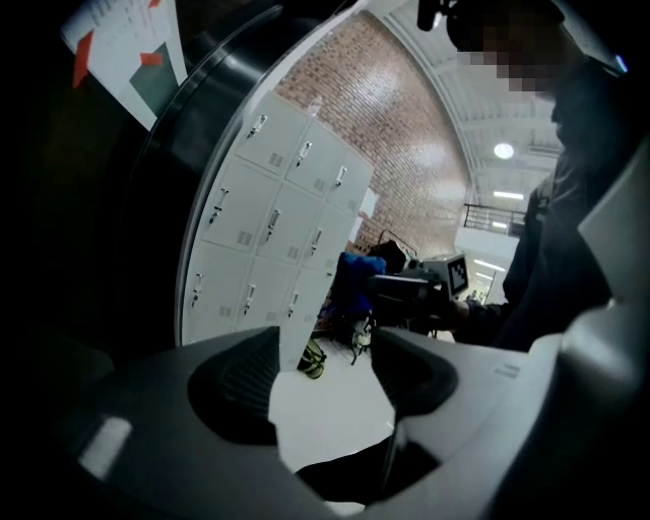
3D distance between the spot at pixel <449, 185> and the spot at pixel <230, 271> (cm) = 417.0
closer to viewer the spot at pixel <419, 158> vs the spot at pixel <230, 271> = spot at pixel <230, 271>
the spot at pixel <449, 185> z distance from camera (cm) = 269.0
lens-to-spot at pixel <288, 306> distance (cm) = 88.4
